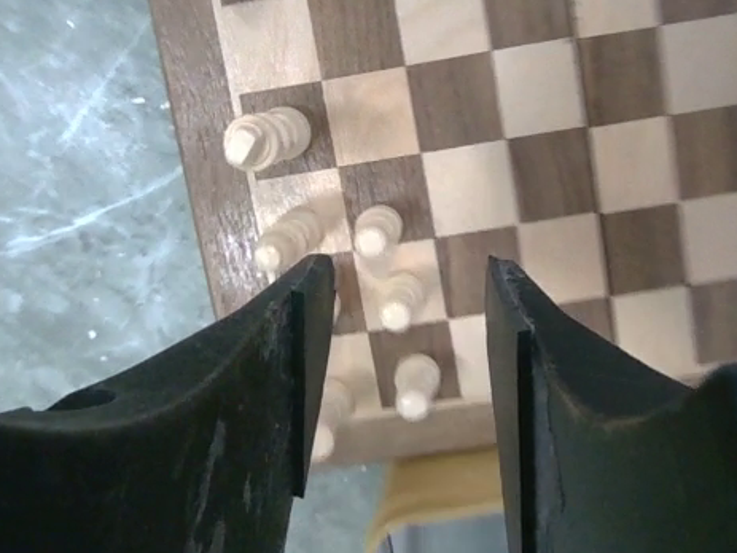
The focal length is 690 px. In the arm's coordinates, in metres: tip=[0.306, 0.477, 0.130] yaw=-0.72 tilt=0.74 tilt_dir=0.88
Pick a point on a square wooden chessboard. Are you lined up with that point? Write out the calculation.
Square wooden chessboard: pixel (510, 11)
Going straight down, the gripper lands at: (429, 202)
Error right in the picture ≈ 0.028 m
Error up in the picture ≈ 0.066 m
Picture right, in the arm's axes = (cos(yaw), sin(yaw)) = (cos(-0.72), sin(-0.72)) = (0.752, -0.659)
Picture up, in the arm's axes = (-sin(yaw), cos(yaw)) = (0.659, 0.752)
Move = error right × picture right + error up × picture up = 0.028 × (0.752, -0.659) + 0.066 × (0.659, 0.752) = (0.065, 0.031) m
Goal = tip + move = (0.306, 0.477) + (0.065, 0.031) = (0.371, 0.508) m
Length of the move = √(0.065² + 0.031²) = 0.072 m
Lined up (within 0.02 m)? 0.072 ≥ 0.02, so no
